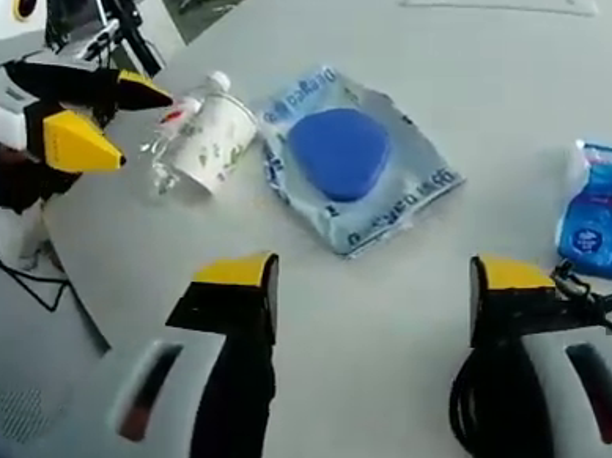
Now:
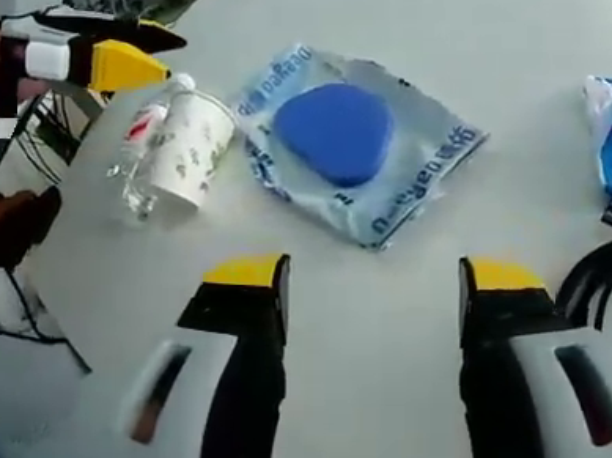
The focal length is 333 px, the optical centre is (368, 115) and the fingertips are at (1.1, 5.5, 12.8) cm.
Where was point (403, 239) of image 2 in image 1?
[370, 256]
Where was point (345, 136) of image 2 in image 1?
[346, 157]
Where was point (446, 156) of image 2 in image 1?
[424, 192]
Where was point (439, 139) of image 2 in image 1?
[423, 176]
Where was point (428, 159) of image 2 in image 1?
[408, 192]
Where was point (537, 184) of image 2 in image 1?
[497, 233]
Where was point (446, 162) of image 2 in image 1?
[421, 198]
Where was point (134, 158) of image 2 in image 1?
[164, 140]
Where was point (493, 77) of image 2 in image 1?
[488, 127]
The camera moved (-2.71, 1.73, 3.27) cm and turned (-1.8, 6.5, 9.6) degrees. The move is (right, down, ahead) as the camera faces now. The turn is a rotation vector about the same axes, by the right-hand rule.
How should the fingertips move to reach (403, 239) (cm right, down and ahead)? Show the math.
In image 1: (370, 256)
Lens distortion: small
With the camera's turn undone = (370, 256) rotated by (1.8, -6.5, -9.6) degrees = (355, 245)
Parallax in x = 355 − 403 = -48 px
Pixels from centre = 355 − 368 = -13 px
Depth = (focal length × move right − pixels from centre × move ahead) ÷ parallax = (333 × (-2.71) − (-13) × 3.27) ÷ (-48) = (-902.43 − (-42.51)) ÷ (-48) = -859.92 ÷ (-48) = 17.9 cm
Right of the camera ≈ 2.0 cm
Down from the camera ≈ 7.1 cm
From the fingertips = (right, down, depth) − fingertips = (2.0, 7.1, 17.9) − (1.1, 5.5, 12.8) = (0.9, 1.6, 5.1) cm
Between the fingers? no
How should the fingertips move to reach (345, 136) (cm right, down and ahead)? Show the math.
In image 1: (346, 157)
Lens distortion: small
With the camera's turn undone = (346, 157) rotated by (1.8, -6.5, -9.6) degrees = (314, 153)
Parallax in x = 314 − 345 = -31 px
Pixels from centre = 314 − 368 = -54 px
Depth = (focal length × move right − pixels from centre × move ahead) ÷ parallax = (333 × (-2.71) − (-54) × 3.27) ÷ (-31) = (-902.43 − (-176.58)) ÷ (-31) = -725.85 ÷ (-31) = 23.4 cm
Right of the camera = (x − centre x) × depth ÷ focal length = (345 − 368) × 23.4 ÷ 333 = -1.6 cm
Down from the camera = (y − centre y) × depth ÷ focal length = (136 − 115) × 23.4 ÷ 333 = 1.5 cm
From the fingertips = (right, down, depth) − fingertips = (-1.6, 1.5, 23.4) − (1.1, 5.5, 12.8) = (-2.7, -4.0, 10.6) cm
Between the fingers? no
